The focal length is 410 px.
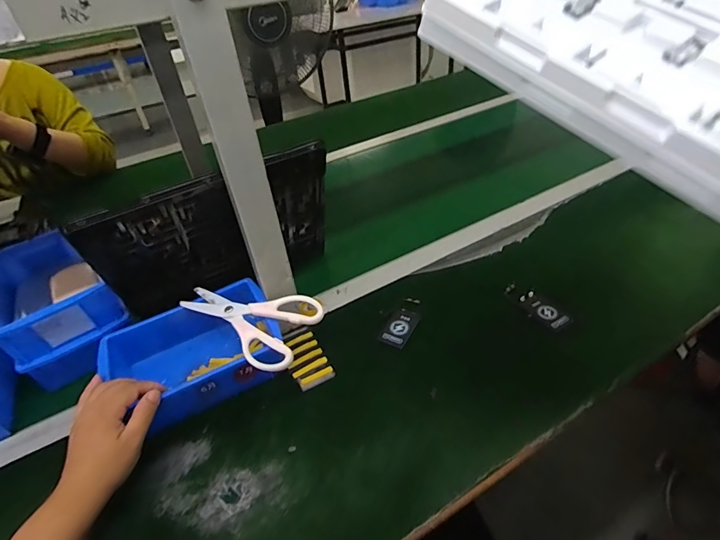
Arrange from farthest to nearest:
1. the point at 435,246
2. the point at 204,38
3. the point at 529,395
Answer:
1. the point at 435,246
2. the point at 529,395
3. the point at 204,38

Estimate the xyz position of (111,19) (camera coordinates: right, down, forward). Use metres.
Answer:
(-0.209, -0.210, 0.343)

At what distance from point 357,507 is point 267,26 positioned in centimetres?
117.8

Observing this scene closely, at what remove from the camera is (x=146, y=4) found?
1.144 ft

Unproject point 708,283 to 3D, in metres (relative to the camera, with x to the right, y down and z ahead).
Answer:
(0.479, 0.018, 0.562)

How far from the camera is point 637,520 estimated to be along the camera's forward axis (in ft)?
3.097

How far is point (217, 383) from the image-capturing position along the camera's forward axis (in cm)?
47.2

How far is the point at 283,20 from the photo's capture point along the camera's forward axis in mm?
1126

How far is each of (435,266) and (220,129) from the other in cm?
38.3

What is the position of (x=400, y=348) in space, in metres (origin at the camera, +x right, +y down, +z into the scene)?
(0.053, 0.101, 0.529)

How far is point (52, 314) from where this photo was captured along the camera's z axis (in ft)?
1.584

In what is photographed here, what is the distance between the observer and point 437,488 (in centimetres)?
39.6

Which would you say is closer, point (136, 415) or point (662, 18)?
point (662, 18)

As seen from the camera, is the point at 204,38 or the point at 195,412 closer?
the point at 204,38

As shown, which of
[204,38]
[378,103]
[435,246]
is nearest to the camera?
[204,38]

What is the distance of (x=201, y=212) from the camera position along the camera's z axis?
1.678ft

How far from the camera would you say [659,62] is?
20.1 cm

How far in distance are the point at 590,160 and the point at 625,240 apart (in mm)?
206

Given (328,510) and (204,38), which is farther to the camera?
(328,510)

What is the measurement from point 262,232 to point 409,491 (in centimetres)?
31.9

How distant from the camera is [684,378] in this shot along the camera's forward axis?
3.255ft

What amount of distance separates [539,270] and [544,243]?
0.236ft

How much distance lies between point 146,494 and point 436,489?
0.295 meters
